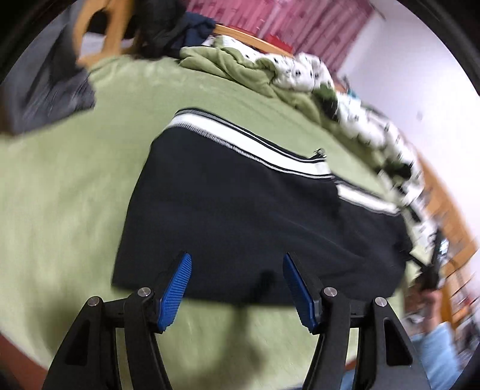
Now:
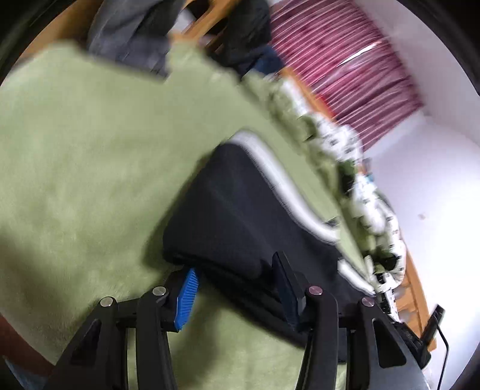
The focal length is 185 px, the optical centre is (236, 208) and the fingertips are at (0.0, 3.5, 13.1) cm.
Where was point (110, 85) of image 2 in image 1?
[45, 148]
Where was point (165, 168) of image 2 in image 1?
[111, 192]
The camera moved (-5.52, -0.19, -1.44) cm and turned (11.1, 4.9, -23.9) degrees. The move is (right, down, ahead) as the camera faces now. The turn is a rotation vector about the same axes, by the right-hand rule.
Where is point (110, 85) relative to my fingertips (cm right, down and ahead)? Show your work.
Same point in image 1: (45, 148)
Lens distortion: too large to triangulate
Depth by eye ≈ 13.6 cm
Right of the camera ≈ -14.1 cm
Down from the camera ≈ -13.7 cm
Offset = (right, down, depth) - fingertips = (-14.1, -13.7, 13.6) - (0.0, 3.5, 13.1) = (-14.1, -17.2, 0.5) cm
Between the fingers? no
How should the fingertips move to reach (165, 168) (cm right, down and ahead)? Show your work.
Same point in image 1: (111, 192)
Lens distortion: too large to triangulate
Depth by eye ≈ 14.9 cm
Right of the camera ≈ -6.2 cm
Down from the camera ≈ -3.4 cm
Offset = (right, down, depth) - fingertips = (-6.2, -3.4, 14.9) - (0.0, 3.5, 13.1) = (-6.2, -6.9, 1.8) cm
Between the fingers? no
